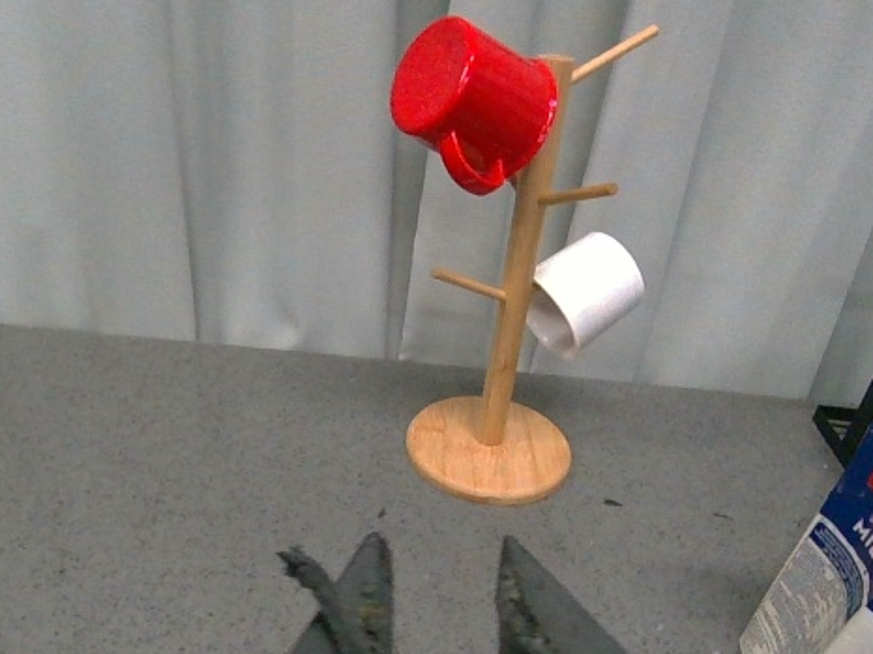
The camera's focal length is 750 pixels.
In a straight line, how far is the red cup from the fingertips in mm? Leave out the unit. 358
